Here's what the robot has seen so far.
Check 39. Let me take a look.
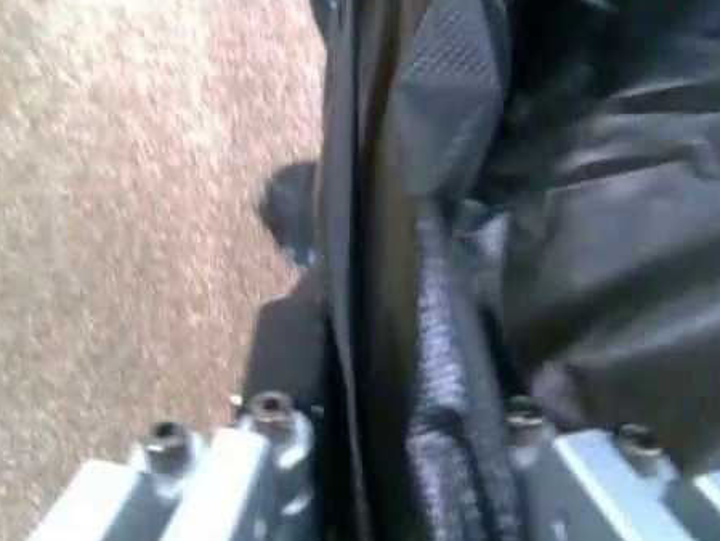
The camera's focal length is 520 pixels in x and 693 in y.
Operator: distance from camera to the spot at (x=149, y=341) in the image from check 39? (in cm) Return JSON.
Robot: {"answer_cm": 32.2}
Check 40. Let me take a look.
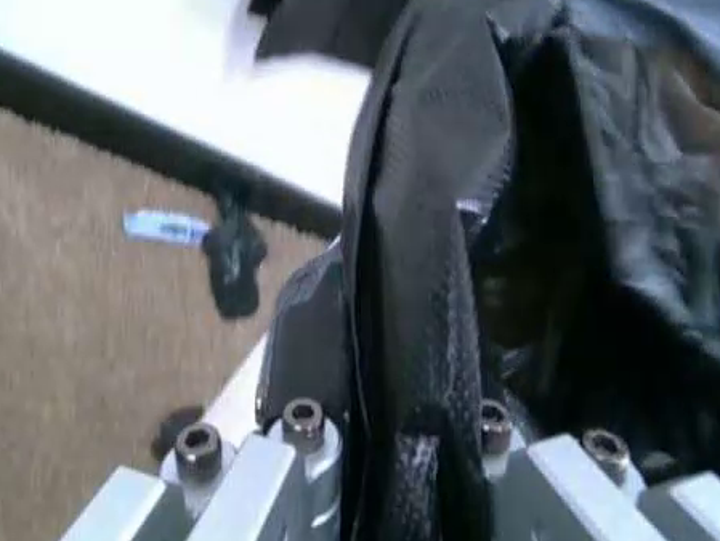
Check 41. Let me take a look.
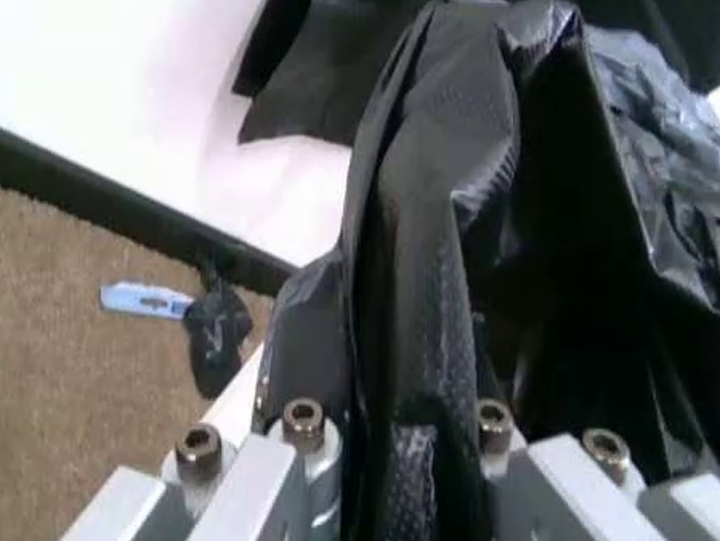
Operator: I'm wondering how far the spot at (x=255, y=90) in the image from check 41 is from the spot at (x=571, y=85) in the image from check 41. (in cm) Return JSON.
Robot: {"answer_cm": 29.2}
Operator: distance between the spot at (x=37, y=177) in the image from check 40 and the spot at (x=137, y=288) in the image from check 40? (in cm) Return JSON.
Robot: {"answer_cm": 12.1}
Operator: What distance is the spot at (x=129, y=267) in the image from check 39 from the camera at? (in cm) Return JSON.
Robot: {"answer_cm": 32.8}
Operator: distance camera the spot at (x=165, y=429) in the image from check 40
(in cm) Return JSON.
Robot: {"answer_cm": 48.3}
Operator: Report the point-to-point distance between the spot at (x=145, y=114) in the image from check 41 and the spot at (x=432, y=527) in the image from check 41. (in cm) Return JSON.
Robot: {"answer_cm": 42.8}
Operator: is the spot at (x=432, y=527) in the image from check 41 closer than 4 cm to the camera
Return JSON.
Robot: {"answer": false}
